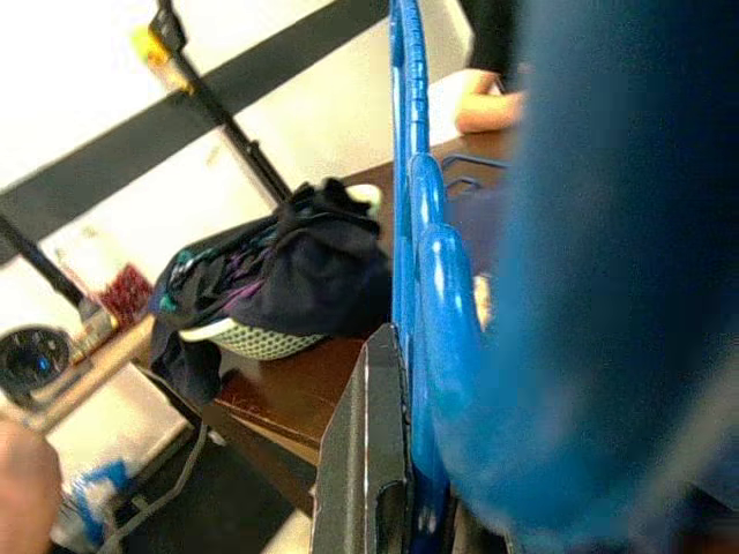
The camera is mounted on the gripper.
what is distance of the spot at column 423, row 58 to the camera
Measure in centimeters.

It's about 11.5 centimeters away.

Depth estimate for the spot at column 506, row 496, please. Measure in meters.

Somewhere near 0.049 meters.

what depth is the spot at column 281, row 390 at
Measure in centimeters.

47.9 centimeters or so.

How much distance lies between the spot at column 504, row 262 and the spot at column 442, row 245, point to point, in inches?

My estimate is 0.4 inches.

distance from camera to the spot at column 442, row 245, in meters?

The camera is 0.053 meters from the spot at column 442, row 245.

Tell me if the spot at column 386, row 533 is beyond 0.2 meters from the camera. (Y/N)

N

